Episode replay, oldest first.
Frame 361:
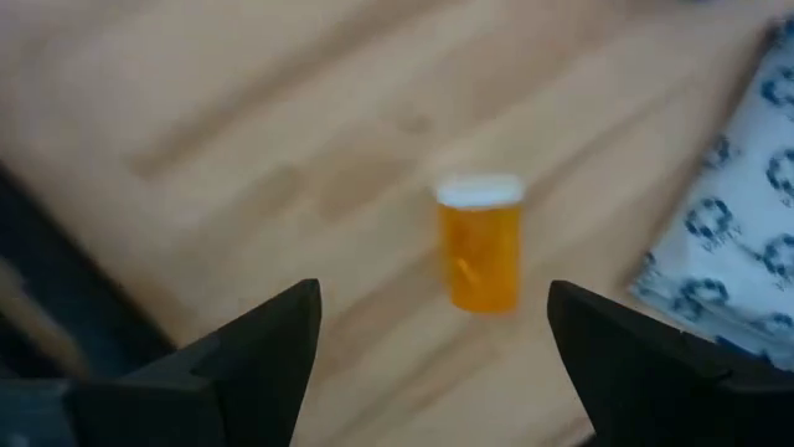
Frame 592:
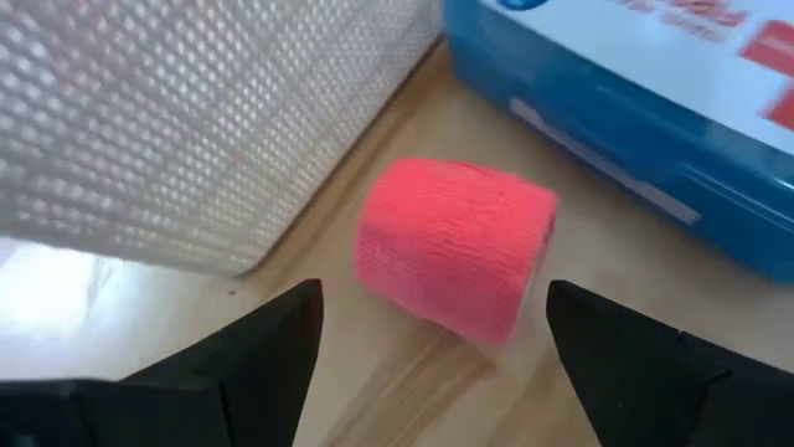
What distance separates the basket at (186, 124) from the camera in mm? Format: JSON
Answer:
{"answer_mm": 107}
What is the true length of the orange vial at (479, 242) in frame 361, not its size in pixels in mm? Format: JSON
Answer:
{"answer_mm": 80}
